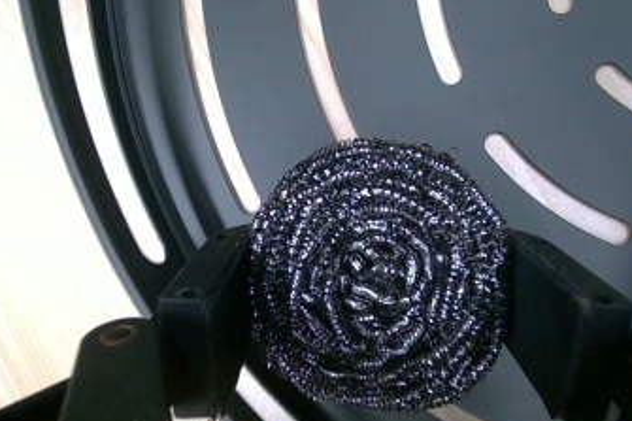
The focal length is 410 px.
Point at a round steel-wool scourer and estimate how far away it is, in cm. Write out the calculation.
Position in the image: (380, 248)
Edge pixels: (374, 409), (381, 141)
Size in the image = √((381 − 374)² + (409 − 141)²) = 268 px
Physical size ≈ 5.0 cm
Depth = focal length × physical size ÷ size in the image = 410 × 5.0 ÷ 268 = 7.6 cm
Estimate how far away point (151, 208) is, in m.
0.147
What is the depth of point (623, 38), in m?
0.130
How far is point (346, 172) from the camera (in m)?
0.077
